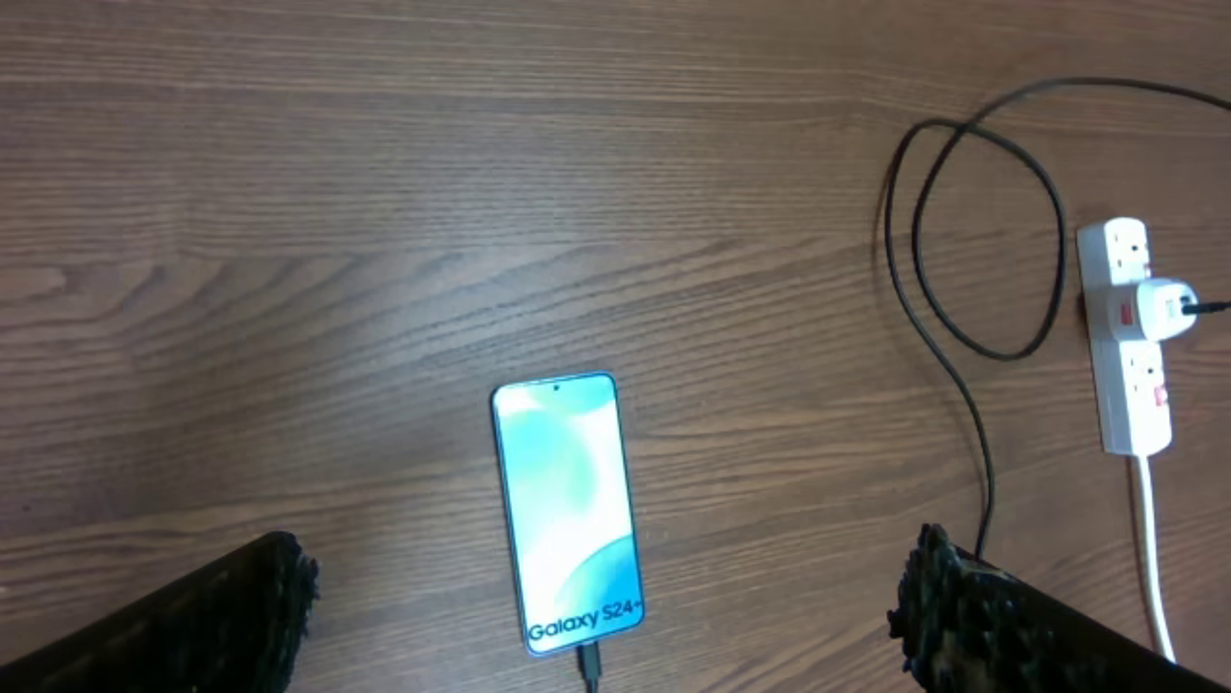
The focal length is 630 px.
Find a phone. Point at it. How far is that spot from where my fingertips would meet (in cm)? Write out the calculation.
Where the fingertips would meet: pixel (611, 569), depth ≈ 9.5 cm
Phone: pixel (558, 412), depth ≈ 36.9 cm
Forward = object depth - fingertip depth = 36.9 - 9.5 = 27.4 cm
Right of the fingertips ≈ -3.4 cm
Down from the fingertips ≈ 0.5 cm
Straight-line distance = √(forward² + right² + down²) = √(27.4² + (-3.4)² + 0.5²) = 27.6 cm
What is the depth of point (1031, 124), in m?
0.537
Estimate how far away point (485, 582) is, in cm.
35.9
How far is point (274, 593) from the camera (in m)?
0.087
